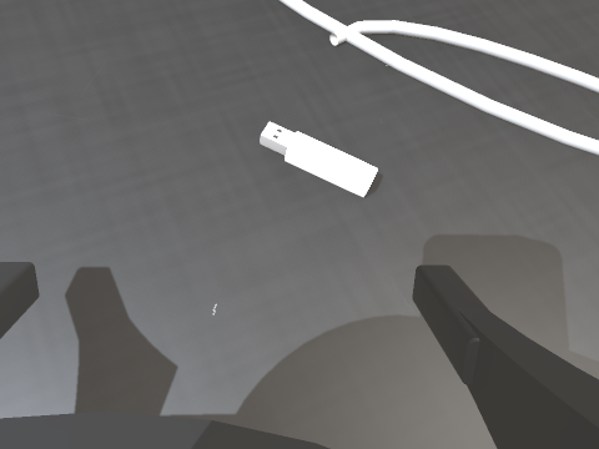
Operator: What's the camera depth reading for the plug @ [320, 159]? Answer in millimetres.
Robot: 188
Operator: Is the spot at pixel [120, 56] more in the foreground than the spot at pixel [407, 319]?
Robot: no
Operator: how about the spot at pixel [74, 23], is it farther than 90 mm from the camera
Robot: yes
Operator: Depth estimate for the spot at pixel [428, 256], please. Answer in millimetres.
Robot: 190
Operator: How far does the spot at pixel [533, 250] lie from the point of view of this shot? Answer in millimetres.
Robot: 200
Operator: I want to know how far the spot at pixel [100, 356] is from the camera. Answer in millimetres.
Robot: 151
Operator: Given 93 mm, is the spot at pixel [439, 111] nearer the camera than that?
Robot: no
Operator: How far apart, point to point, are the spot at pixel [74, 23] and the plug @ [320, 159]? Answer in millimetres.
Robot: 131
